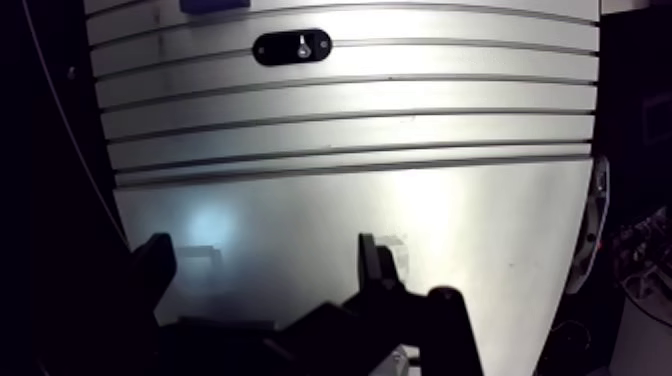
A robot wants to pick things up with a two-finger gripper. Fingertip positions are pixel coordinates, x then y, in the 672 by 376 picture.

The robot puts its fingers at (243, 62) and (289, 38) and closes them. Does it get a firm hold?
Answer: No

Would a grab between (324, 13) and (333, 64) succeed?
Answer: No

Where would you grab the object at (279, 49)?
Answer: [[289, 23], [293, 71]]

